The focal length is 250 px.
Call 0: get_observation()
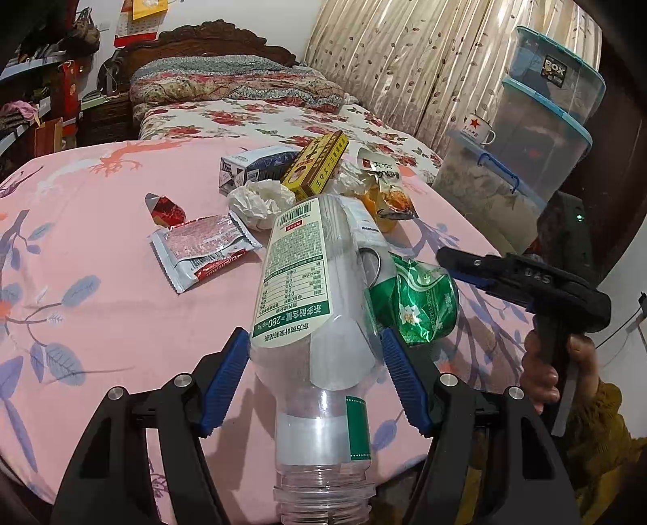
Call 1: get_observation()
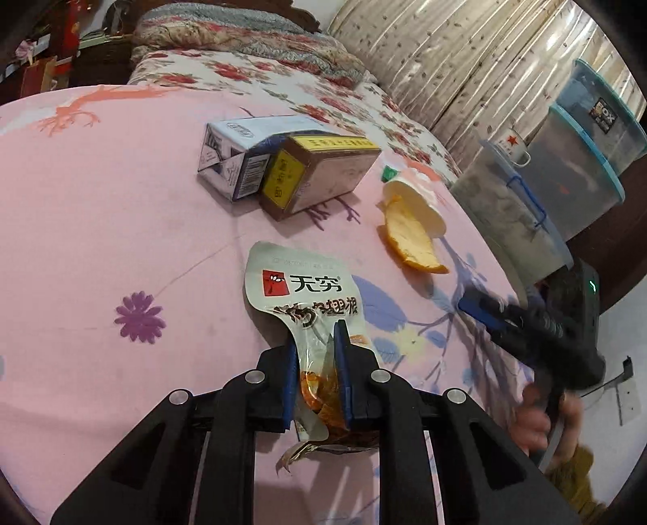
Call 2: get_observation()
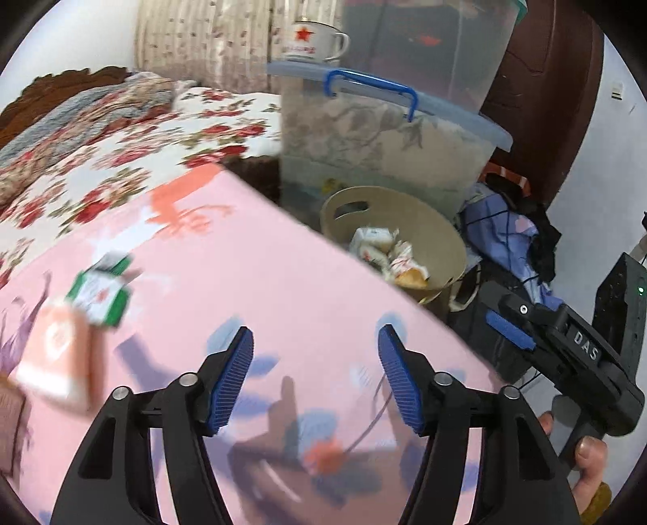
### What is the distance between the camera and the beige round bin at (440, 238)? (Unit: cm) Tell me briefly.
The depth is 37.1 cm.

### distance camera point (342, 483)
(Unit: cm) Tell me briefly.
It's 11.6 cm away.

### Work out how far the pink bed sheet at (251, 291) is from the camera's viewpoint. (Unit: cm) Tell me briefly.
Looks like 21.1 cm.

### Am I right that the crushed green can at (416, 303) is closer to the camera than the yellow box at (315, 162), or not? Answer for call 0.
Yes.

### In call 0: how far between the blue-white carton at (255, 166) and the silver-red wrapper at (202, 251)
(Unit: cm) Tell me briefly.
Straight line: 12.4 cm.

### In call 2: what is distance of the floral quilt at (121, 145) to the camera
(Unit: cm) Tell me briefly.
Its depth is about 63.2 cm.

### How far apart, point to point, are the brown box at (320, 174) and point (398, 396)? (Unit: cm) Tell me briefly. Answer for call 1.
Around 14.6 cm.

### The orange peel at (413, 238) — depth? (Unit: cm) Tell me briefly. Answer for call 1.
23.1 cm, roughly.

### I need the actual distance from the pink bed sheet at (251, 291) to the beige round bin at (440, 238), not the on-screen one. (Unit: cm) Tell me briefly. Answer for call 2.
Somewhere around 31.3 cm.

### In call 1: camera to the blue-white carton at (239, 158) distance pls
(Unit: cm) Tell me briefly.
13.5 cm or so.

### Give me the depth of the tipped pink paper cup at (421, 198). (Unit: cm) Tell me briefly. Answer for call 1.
About 24.3 cm.

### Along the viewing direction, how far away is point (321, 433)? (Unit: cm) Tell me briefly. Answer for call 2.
Point (321, 433) sits about 13.9 cm away.

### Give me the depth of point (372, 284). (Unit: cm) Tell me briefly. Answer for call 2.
Looks like 22.8 cm.

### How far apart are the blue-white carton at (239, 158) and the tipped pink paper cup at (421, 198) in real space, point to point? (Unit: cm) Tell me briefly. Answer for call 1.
It's about 19.2 cm.

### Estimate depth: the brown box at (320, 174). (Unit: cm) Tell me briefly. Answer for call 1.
The depth is 16.5 cm.

